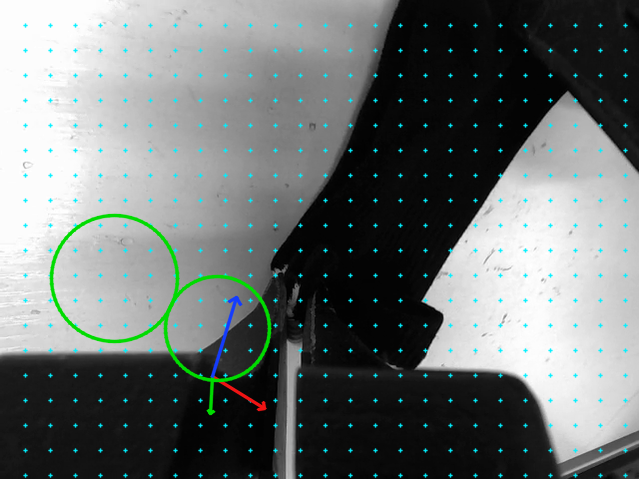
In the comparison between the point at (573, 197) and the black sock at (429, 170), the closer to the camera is the black sock at (429, 170).
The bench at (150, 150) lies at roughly 12.2 cm from the camera.
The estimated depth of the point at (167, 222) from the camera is 13.2 cm.
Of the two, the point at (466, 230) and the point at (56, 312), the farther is the point at (466, 230).
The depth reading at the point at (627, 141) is 11.0 cm.
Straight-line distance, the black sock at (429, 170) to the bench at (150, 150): 10.9 cm.
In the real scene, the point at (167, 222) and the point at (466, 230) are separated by 13.7 cm, point to point.
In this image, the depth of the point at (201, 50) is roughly 11.6 cm.
